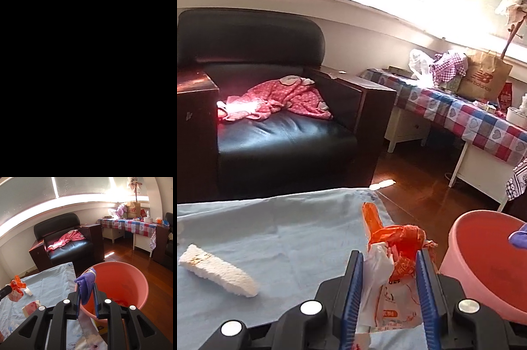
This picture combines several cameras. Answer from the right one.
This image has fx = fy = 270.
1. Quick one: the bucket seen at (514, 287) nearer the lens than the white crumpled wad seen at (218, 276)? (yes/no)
No
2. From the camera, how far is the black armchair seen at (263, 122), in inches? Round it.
Approximately 38 inches
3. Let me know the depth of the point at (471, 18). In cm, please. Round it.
Approximately 187 centimetres
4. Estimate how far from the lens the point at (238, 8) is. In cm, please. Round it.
Approximately 105 centimetres
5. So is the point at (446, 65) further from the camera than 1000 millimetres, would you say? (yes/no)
Yes
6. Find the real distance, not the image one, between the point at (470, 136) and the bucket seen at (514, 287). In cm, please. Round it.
Approximately 116 centimetres
